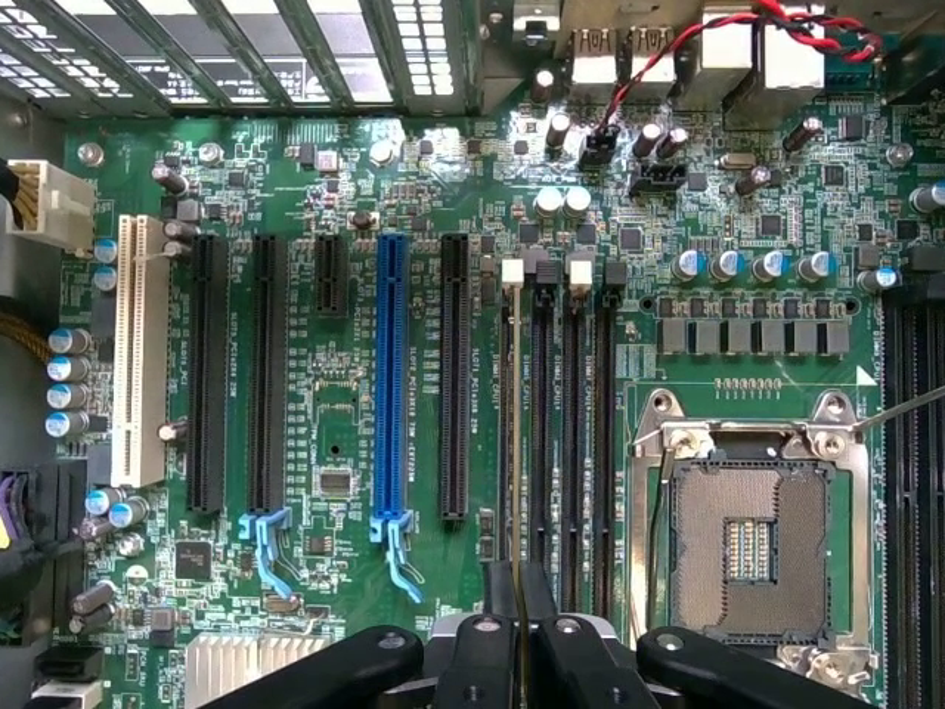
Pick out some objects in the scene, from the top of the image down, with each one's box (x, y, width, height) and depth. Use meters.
1. cylindrical capacitor: [546, 112, 25, 39], 0.183 m
2. cylindrical capacitor: [783, 117, 41, 35], 0.181 m
3. cylindrical capacitor: [632, 123, 31, 37], 0.182 m
4. cylindrical capacitor: [656, 127, 32, 33], 0.182 m
5. cylindrical capacitor: [152, 164, 37, 31], 0.192 m
6. cylindrical capacitor: [734, 165, 38, 31], 0.182 m
7. cylindrical capacitor: [910, 180, 35, 34], 0.186 m
8. cylindrical capacitor: [564, 186, 28, 33], 0.186 m
9. white expansion slot: [111, 216, 59, 271], 0.182 m
10. black expansion slot: [185, 233, 44, 281], 0.189 m
11. black expansion slot: [440, 233, 31, 290], 0.190 m
12. blue expansion slot: [369, 233, 53, 370], 0.182 m
13. black expansion slot: [248, 235, 40, 278], 0.191 m
14. cylindrical capacitor: [752, 250, 34, 32], 0.184 m
15. cylindrical capacitor: [709, 250, 32, 32], 0.184 m
16. cylindrical capacitor: [670, 250, 31, 31], 0.185 m
17. cylindrical capacitor: [797, 251, 34, 31], 0.183 m
18. cylindrical capacitor: [47, 356, 43, 27], 0.188 m
19. cylindrical capacitor: [108, 496, 41, 33], 0.187 m
20. cylindrical capacitor: [71, 580, 46, 36], 0.190 m

